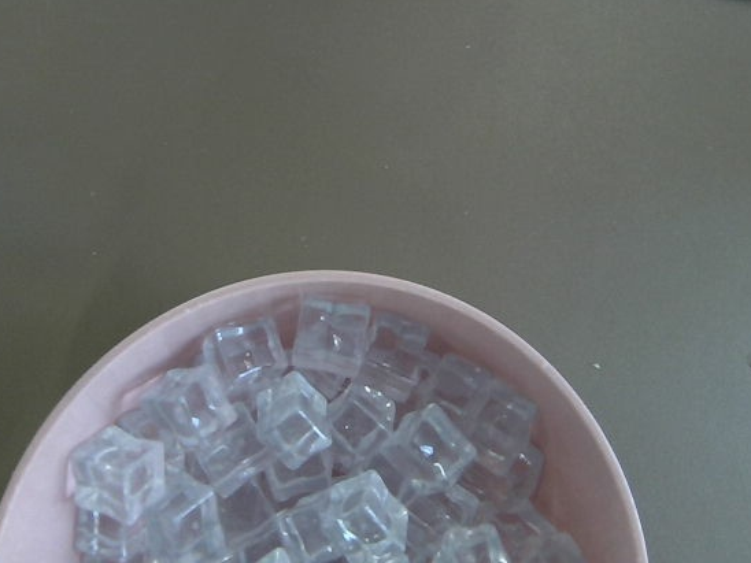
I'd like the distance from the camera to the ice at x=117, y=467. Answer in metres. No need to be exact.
Roughly 0.21 metres from the viewpoint.
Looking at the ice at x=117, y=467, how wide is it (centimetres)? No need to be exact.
Looks like 3 centimetres.
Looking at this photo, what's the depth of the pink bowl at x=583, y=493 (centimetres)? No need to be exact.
Roughly 22 centimetres from the viewpoint.
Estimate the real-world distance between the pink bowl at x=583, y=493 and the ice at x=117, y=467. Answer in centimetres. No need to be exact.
That's roughly 16 centimetres.
